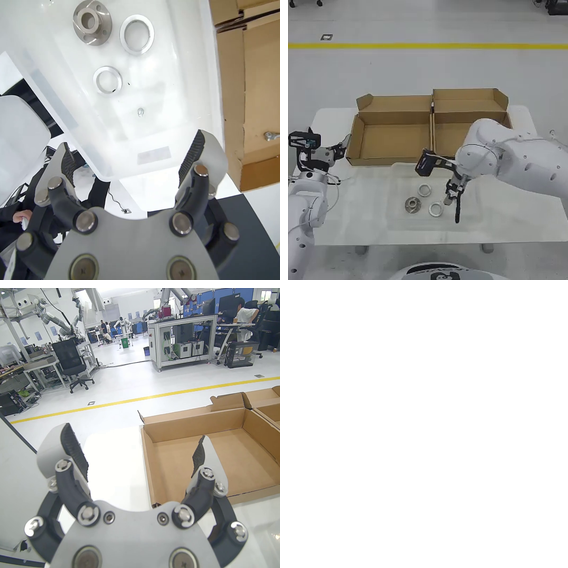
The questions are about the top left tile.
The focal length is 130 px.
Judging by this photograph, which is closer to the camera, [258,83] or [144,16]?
[144,16]

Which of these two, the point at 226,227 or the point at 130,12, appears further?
the point at 130,12

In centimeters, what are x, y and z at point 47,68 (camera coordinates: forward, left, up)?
(20.6, 16.1, 12.4)

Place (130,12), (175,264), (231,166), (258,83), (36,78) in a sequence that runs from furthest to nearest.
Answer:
(231,166)
(258,83)
(130,12)
(36,78)
(175,264)

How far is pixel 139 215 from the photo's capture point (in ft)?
6.32

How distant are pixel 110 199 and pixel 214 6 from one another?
6.340ft

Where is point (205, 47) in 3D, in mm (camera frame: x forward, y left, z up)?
(187, -101, 143)

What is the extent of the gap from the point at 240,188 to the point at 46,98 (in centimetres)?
40.3

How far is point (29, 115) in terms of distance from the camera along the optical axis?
0.28 metres

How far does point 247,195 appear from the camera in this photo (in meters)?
1.50

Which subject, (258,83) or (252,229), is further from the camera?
(252,229)

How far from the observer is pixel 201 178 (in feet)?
0.26

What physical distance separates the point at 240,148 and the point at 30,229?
289 millimetres

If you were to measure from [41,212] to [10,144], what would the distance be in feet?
0.83

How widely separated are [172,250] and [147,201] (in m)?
0.41

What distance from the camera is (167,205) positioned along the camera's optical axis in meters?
0.44

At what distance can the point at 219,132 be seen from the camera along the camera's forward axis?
27.2 cm

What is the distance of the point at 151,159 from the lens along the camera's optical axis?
0.733ft

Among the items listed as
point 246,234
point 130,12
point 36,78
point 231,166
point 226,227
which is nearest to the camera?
point 226,227

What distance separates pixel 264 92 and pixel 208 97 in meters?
0.10

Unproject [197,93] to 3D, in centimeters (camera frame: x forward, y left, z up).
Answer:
(22.8, -10.2, 8.5)

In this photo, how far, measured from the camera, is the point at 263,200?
61.84 inches

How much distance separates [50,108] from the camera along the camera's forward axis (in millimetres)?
152
